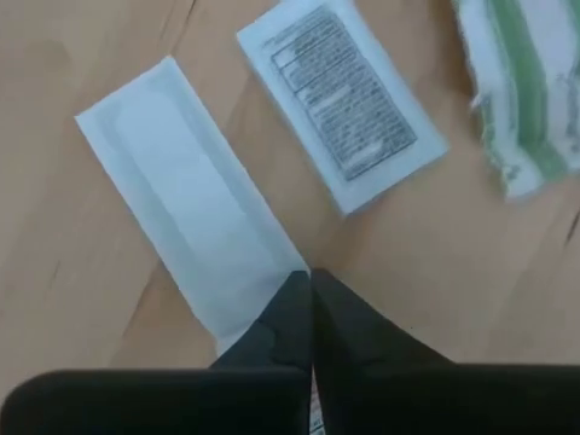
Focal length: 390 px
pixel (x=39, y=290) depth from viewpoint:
5 inches
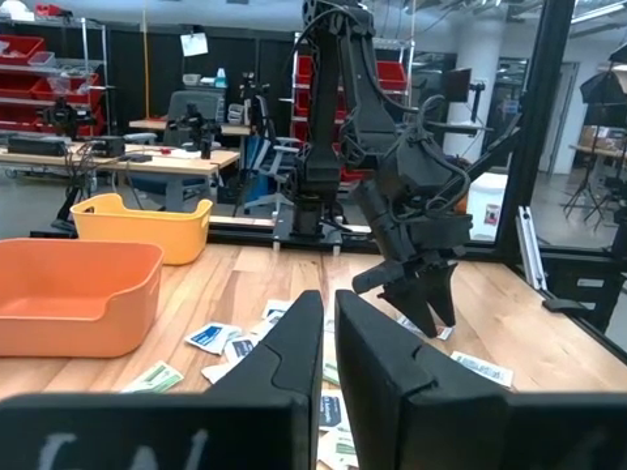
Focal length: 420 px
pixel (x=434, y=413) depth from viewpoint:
2 inches
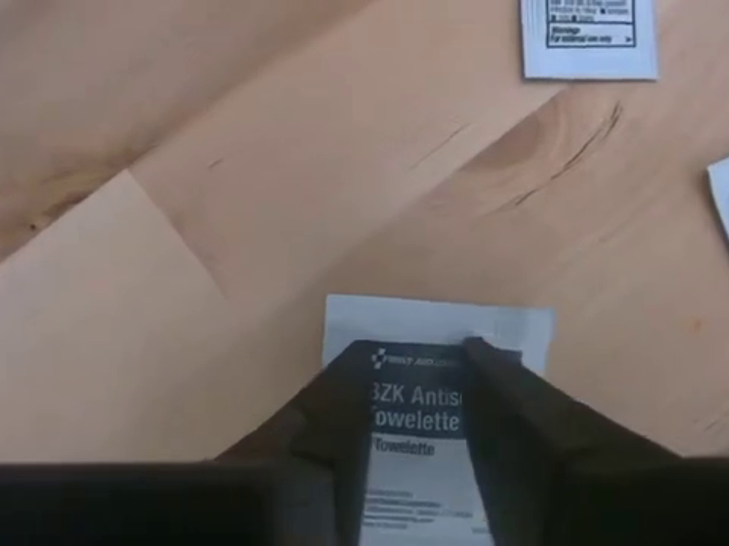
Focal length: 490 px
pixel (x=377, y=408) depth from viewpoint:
4 inches
